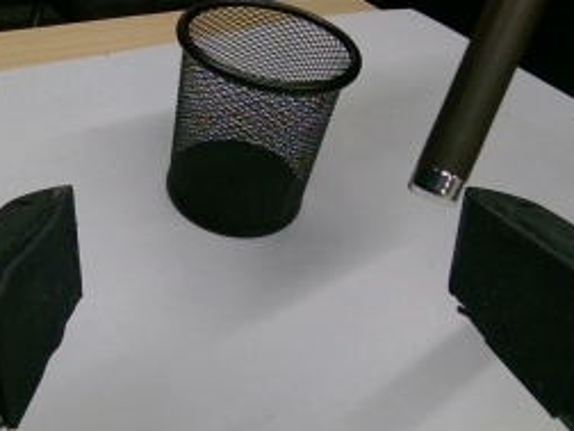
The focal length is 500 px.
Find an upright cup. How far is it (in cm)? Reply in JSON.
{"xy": [265, 126], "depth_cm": 22.7}
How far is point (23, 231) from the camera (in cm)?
8.0
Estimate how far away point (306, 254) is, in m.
0.278
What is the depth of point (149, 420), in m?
0.198
